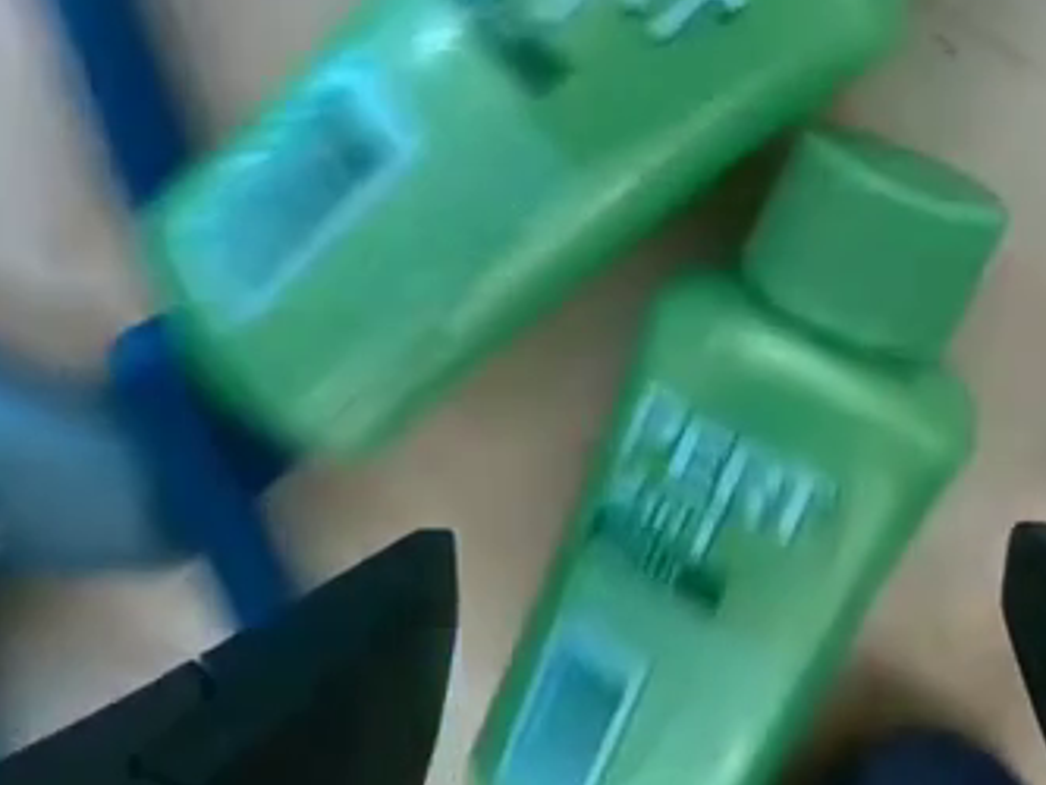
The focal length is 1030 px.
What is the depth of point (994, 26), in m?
0.098
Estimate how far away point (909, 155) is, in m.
0.101
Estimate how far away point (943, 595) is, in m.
0.127
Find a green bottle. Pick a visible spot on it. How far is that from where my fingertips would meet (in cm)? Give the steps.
Where the fingertips would meet: at (754, 586), depth ≈ 10.9 cm
Green bottle: at (783, 456), depth ≈ 9.8 cm
Forward = object depth − fingertip depth = 9.8 − 10.9 = -1.1 cm
Right of the fingertips ≈ 0.2 cm
Down from the fingertips ≈ -1.4 cm
Straight-line distance = √(forward² + right² + down²) = √((-1.1)² + 0.2² + (-1.4)²) = 1.8 cm
